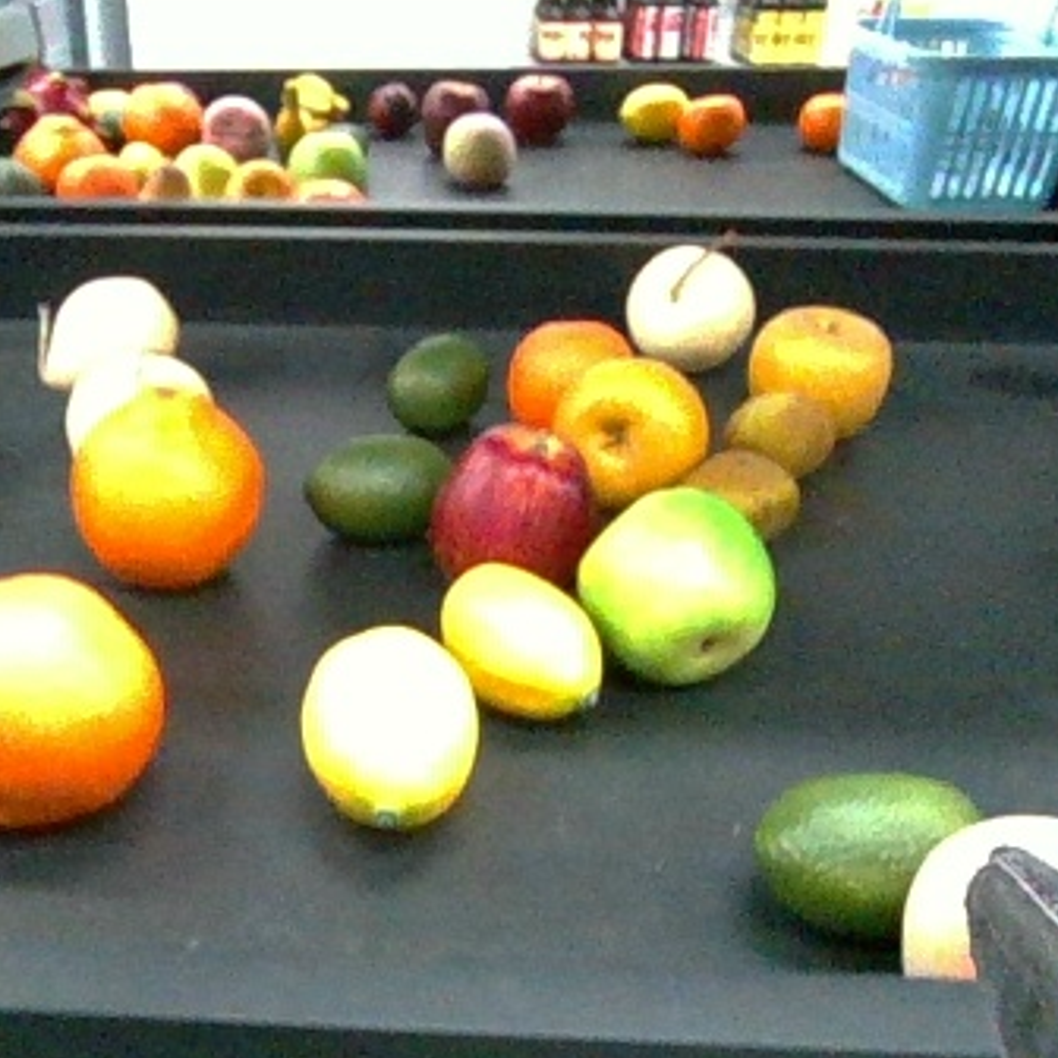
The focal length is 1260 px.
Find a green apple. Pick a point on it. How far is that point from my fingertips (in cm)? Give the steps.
Where the fingertips would meet: pixel (446, 895), depth ≈ 10.0 cm
Green apple: pixel (675, 584), depth ≈ 55.6 cm
Ahead = object depth − fingertip depth = 55.6 − 10.0 = 45.6 cm
Right of the fingertips ≈ 13.7 cm
Down from the fingertips ≈ -3.6 cm
Distance = √(ahead² + right² + down²) = √(45.6² + 13.7² + (-3.6)²) = 47.7 cm
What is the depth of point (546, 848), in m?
0.487
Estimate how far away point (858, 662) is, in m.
0.600
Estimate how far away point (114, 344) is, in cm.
84.1
